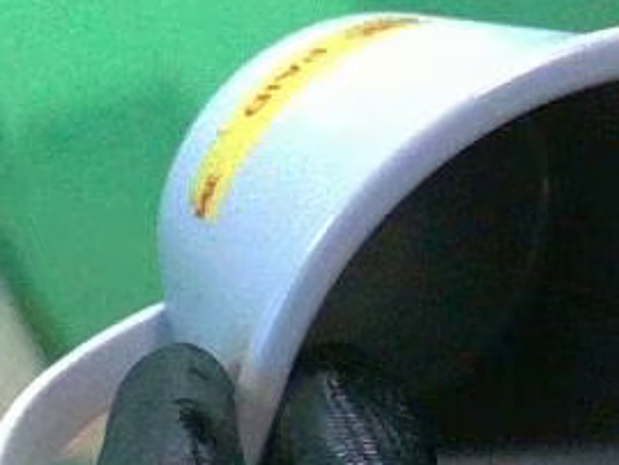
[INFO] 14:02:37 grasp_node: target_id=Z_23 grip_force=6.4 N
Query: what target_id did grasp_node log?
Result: Z_23
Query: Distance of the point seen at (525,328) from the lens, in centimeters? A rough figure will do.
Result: I'd estimate 16 cm.
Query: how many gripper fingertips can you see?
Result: There are two fingertips in view.
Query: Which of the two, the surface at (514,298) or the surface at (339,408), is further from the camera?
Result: The surface at (514,298).
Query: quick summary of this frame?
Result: Two black gripper fingertips are at the rim of a white, round-walled container with a yellow lettered strip, in front of a green background, with another white curved edge at lower left.
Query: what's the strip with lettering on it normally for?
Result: It's normally used to label or identify the thing it's stuck on.
